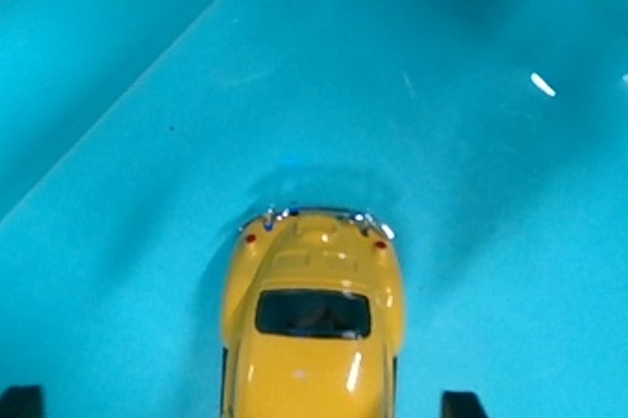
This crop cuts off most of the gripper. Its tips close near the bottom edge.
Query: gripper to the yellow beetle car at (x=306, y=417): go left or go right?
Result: right
